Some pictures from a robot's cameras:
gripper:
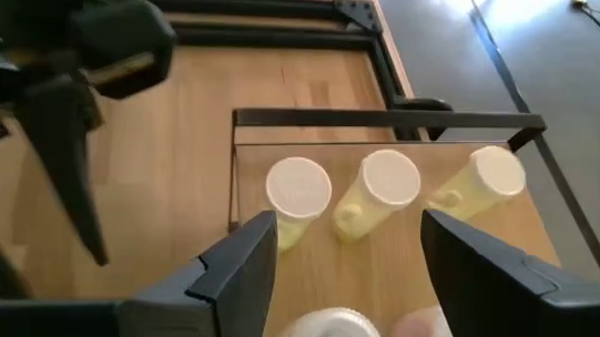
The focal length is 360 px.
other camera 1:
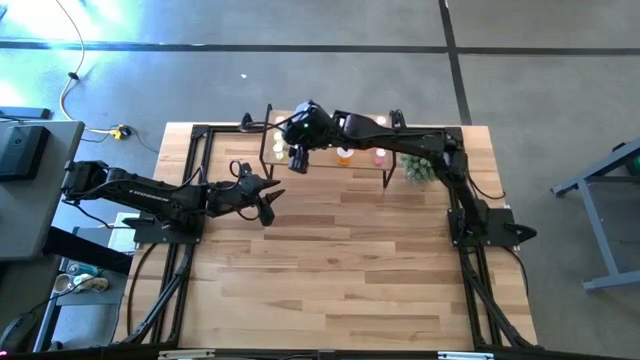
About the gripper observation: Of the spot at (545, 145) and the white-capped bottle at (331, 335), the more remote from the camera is the spot at (545, 145).
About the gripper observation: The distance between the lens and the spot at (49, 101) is 0.166m.
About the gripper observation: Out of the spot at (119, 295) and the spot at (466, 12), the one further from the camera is the spot at (466, 12).
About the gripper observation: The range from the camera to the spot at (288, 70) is 0.440m.
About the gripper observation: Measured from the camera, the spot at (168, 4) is 0.432m away.
